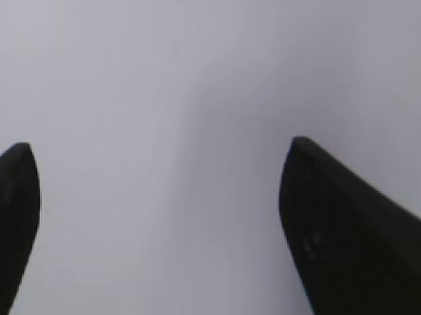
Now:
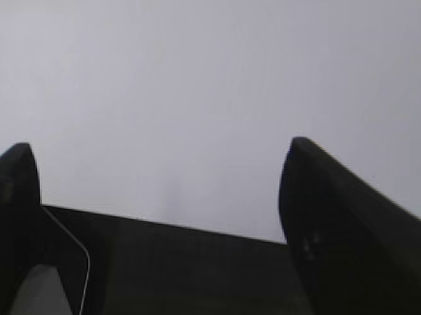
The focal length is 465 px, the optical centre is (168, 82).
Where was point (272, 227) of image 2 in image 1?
out of view
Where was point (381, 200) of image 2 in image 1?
on the gripper
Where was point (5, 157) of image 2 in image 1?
on the gripper
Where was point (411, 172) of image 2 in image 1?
out of view
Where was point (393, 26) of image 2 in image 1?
hidden
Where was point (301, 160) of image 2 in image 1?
on the gripper
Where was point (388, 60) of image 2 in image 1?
hidden
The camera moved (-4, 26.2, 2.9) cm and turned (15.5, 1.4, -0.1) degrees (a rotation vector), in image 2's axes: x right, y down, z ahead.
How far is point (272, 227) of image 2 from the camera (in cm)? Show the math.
Match in image 1: out of view, so can't triangulate
Depth by eye ~ 27.9 cm
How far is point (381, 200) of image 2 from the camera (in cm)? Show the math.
Match in image 1: it moves with the camera, so can't triangulate
Depth by eye ~ 9.1 cm
